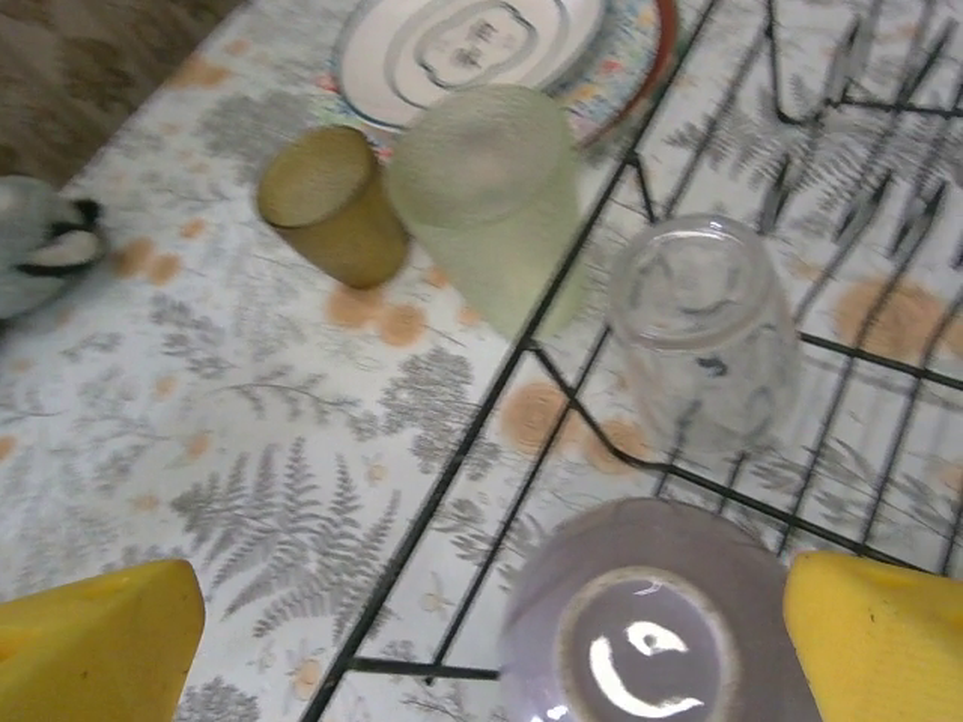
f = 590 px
<question>Relative to the gripper in the camera image, which side does the amber cup occupy, right or left?</question>
<answer>Left.</answer>
<question>Should a hand pushing the amber cup toward the gripper rest on its left side, camera's view?</question>
<answer>Yes.</answer>
